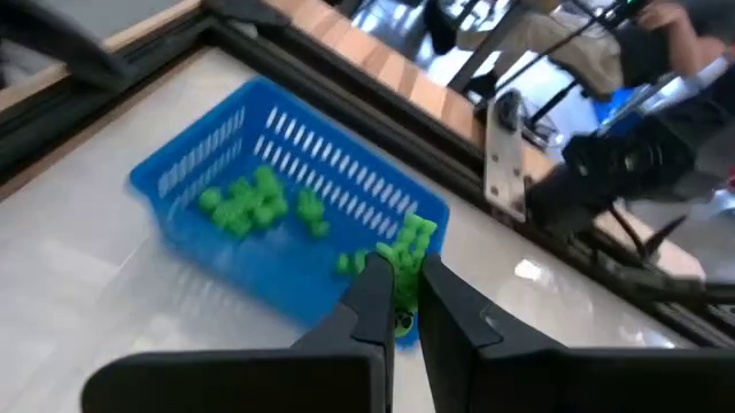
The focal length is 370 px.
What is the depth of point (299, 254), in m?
0.247
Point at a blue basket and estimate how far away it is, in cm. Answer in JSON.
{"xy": [261, 130], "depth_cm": 26.1}
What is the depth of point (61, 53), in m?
0.226
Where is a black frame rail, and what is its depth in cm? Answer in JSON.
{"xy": [47, 118], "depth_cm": 21.6}
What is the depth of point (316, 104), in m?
0.352
